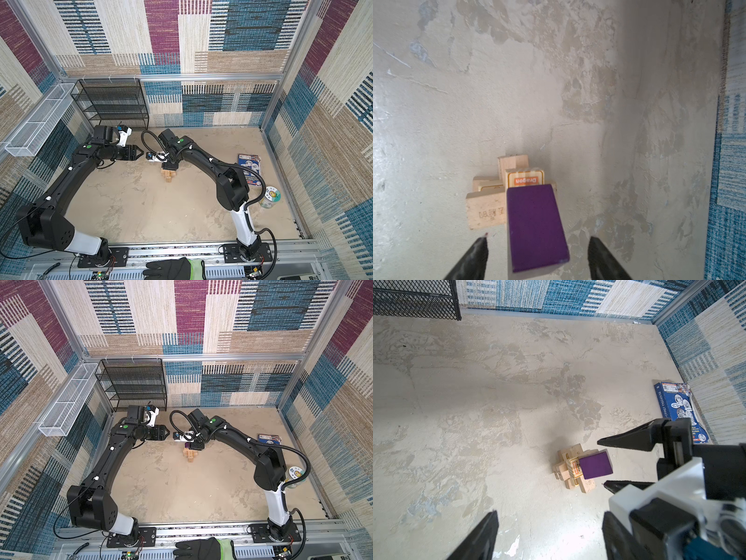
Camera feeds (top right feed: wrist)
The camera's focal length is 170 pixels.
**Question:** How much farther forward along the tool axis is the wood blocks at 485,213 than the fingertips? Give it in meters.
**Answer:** 0.040

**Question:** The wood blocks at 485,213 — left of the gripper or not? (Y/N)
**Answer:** Y

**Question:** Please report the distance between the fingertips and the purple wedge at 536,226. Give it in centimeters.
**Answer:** 1.3

